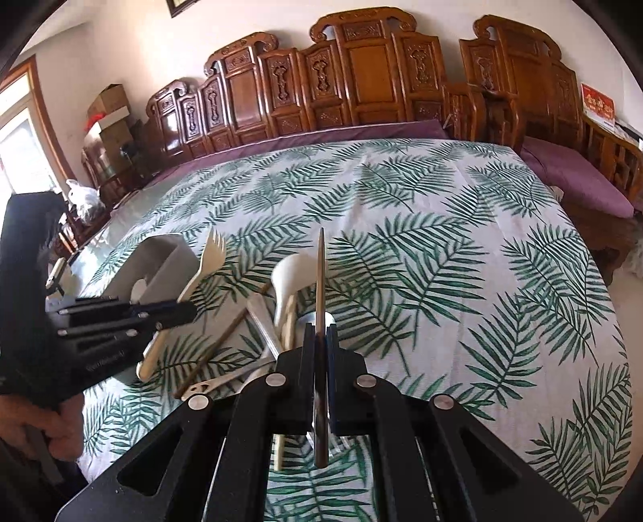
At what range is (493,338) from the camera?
0.550ft

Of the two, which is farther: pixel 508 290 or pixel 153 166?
pixel 153 166

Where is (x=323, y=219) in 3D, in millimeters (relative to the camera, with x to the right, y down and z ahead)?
(5, -70, 333)

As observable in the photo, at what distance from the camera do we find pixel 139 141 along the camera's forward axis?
4.712ft

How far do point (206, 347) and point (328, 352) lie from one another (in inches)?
7.20

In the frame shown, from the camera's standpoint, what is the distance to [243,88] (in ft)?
3.533

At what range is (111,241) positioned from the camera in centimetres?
54.2

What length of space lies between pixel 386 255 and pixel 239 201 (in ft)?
1.018

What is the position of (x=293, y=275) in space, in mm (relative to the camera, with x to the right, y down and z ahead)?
(-25, 4, 236)

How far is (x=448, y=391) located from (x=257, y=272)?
9.31 inches

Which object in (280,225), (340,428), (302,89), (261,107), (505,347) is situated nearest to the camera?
(340,428)

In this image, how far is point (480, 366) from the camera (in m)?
0.156

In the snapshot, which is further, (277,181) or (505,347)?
(277,181)

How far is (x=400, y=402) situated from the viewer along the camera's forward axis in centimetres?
6.7

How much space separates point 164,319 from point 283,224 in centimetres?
23.1

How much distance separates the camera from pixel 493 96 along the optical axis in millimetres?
458

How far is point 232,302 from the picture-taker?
265 millimetres
